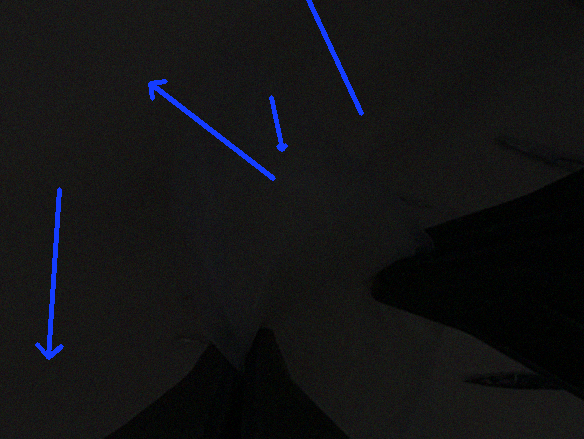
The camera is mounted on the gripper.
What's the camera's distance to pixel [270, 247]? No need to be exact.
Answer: ~6 in
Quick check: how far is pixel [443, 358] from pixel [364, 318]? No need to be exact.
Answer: ~8 in
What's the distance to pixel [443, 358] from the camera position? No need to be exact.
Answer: ~14 in
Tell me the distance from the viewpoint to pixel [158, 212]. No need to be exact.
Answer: ~12 in
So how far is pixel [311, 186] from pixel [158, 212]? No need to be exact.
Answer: ~7 in
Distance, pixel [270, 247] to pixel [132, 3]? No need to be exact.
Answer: ~8 in
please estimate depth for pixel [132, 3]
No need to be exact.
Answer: ~11 in
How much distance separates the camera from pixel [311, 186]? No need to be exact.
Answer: ~6 in
